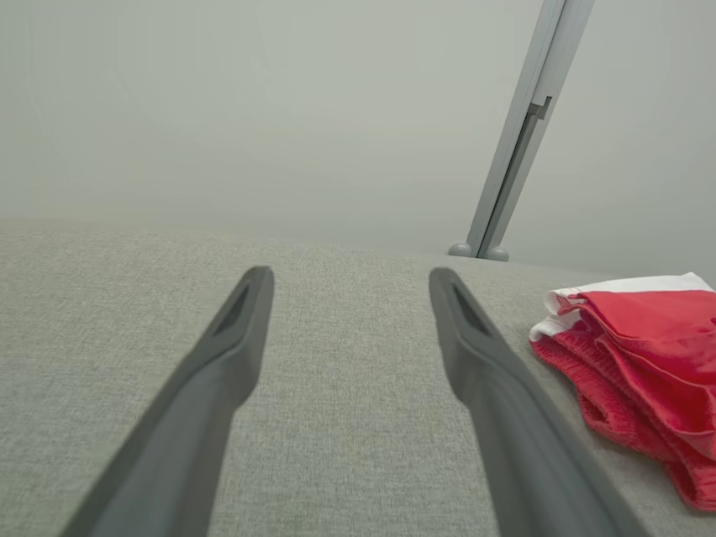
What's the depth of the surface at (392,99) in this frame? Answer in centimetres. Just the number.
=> 59.3
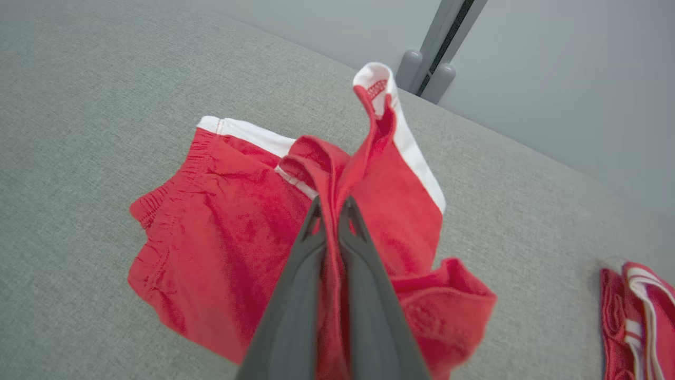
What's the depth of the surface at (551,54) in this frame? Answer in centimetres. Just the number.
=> 39.5
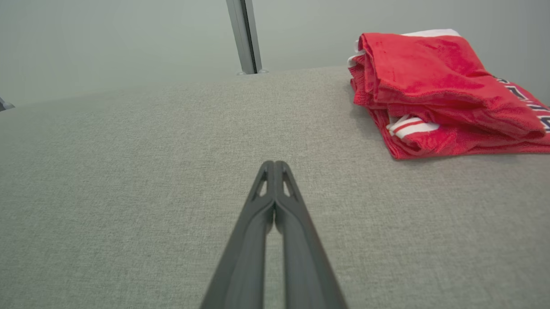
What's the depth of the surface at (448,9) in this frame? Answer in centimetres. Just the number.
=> 52.8
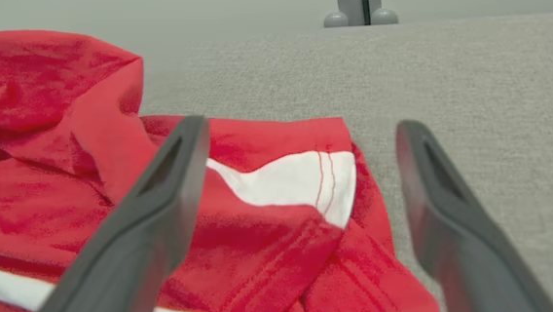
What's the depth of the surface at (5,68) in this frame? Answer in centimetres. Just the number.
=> 27.6
